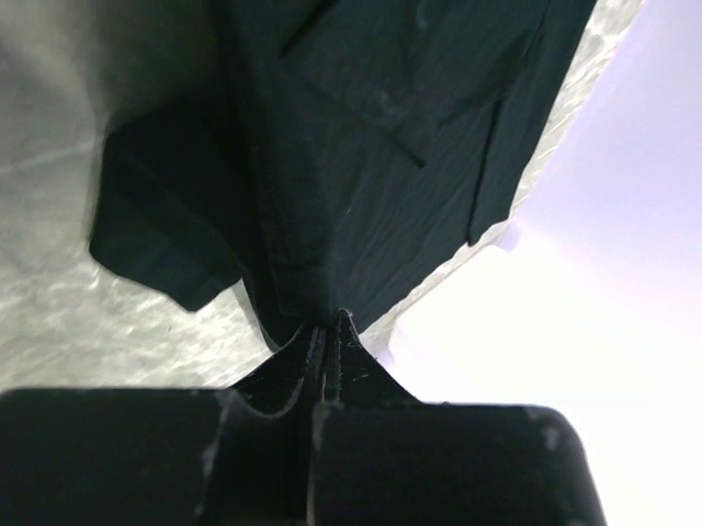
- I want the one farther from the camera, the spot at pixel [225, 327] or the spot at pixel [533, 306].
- the spot at pixel [533, 306]
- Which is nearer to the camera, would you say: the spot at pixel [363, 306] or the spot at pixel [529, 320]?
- the spot at pixel [363, 306]
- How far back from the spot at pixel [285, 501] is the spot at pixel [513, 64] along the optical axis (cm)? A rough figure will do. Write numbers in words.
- twenty-eight centimetres
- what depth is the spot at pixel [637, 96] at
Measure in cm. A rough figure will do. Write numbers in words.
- fifty-three centimetres
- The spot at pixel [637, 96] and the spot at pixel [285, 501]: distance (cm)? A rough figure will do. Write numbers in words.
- sixty-four centimetres
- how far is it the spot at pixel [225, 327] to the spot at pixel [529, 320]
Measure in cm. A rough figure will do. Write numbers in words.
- eighty-nine centimetres
